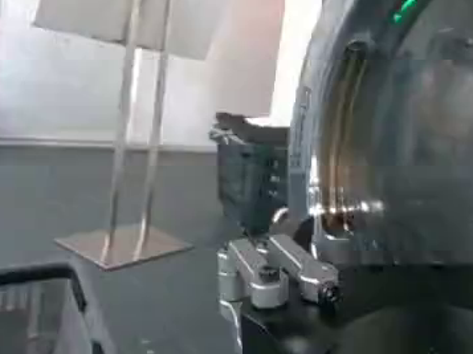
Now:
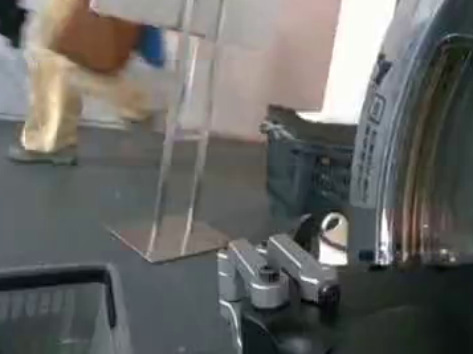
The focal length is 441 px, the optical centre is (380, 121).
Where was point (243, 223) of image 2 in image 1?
[197, 229]
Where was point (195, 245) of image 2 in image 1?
[149, 251]
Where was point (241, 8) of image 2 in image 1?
[186, 20]
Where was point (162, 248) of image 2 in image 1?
[116, 255]
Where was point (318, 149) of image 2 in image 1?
[268, 151]
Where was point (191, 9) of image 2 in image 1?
[136, 23]
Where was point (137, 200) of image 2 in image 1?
[86, 213]
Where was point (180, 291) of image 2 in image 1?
[139, 291]
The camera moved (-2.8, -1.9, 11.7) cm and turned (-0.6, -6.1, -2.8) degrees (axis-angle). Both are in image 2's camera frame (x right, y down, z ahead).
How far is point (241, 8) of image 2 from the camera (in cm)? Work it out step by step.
Match in image 1: (186, 20)
Lens distortion: small
Without the rotation = (186, 20) rotated by (0.6, 6.1, 2.8) degrees = (244, 11)
Shift in x = 244 - 241 = 3 px, too small to triangulate
Depth by eye ≈ 144.6 cm
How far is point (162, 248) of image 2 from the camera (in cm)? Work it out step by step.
Match in image 1: (116, 255)
Lens distortion: small
Without the rotation = (116, 255) rotated by (0.6, 6.1, 2.8) degrees = (171, 232)
Shift in y = 232 - 248 = -16 px
Pixels from centre = 232 - 121 = 111 px
Depth = (focal length × move down - pixels from centre × move ahead) / shift = (441 × (-1.9) - 111 × 11.7) / (-16) = (-837.9 - 1298.7) / (-16) = -2136.6 / (-16) = 133.5 cm
